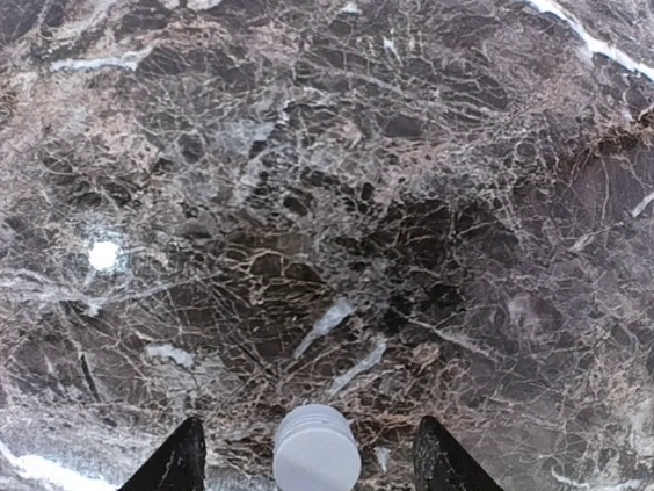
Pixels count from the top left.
**What's the distance from my viewpoint to the spot at pixel (53,408), in inches? Answer in a sentence.**
In this image, the depth of the spot at pixel (53,408) is roughly 4.3 inches.

**What is the distance between the spot at pixel (496,41) and the spot at pixel (291,116), measured point to point, in inches? Answer in a sentence.**
A straight line from the spot at pixel (496,41) to the spot at pixel (291,116) would be 3.5 inches long.

**Please tell me the depth of the spot at pixel (102,57) as seen from the camera. [inches] Answer in a sentence.**
The camera sees the spot at pixel (102,57) at a depth of 4.9 inches.

**What's the z-distance of the spot at pixel (368,194) from the camera, in inches? Answer in a sentence.**
As far as I can tell, the spot at pixel (368,194) is 4.9 inches from the camera.

**How far off is the spot at pixel (291,116) from whoever took this picture, in inches? Answer in a sentence.**
The spot at pixel (291,116) lies at roughly 4.9 inches from the camera.

